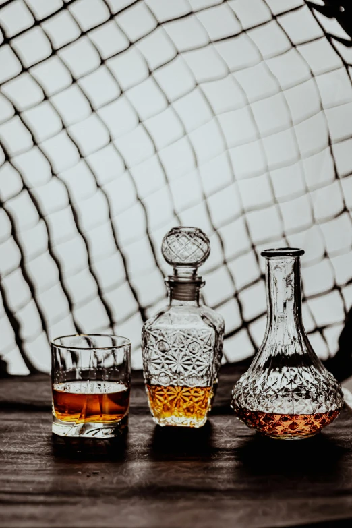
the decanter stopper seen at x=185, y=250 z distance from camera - 97.9 cm
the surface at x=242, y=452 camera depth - 90.4 cm
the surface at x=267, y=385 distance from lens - 92.1 cm
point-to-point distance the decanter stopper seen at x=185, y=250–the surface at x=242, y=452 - 22.1 cm
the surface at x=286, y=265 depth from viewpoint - 92.6 cm
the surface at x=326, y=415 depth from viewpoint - 90.4 cm
